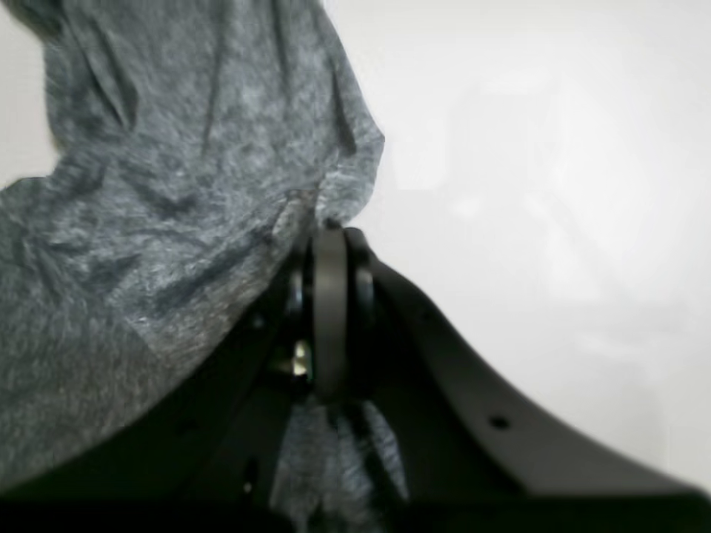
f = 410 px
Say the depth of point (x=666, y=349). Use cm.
16.4 cm
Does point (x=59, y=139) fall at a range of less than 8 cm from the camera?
nope
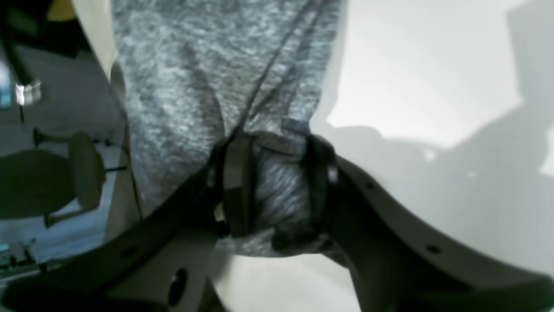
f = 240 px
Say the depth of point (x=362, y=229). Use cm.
7.1 cm
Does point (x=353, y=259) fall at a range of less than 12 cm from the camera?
yep
